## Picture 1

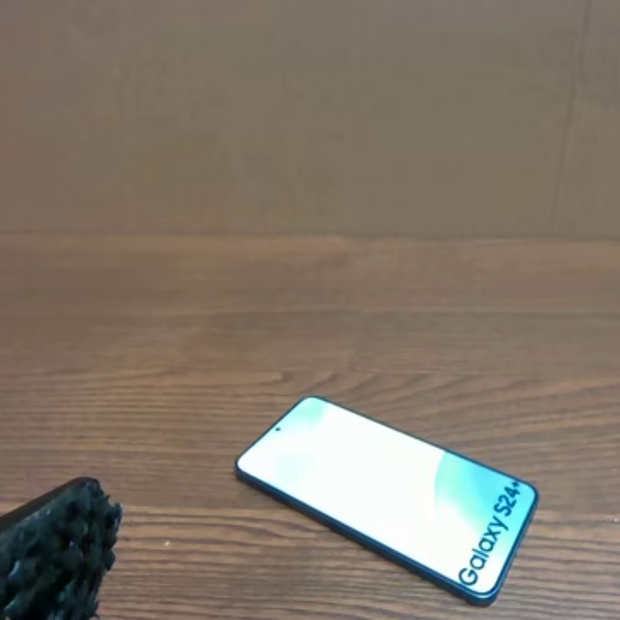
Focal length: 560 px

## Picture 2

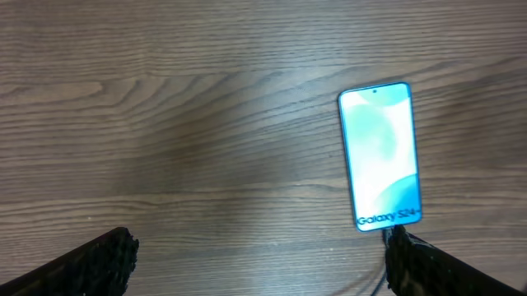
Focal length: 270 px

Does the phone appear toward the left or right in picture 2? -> right
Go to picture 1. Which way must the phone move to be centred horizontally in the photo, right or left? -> left
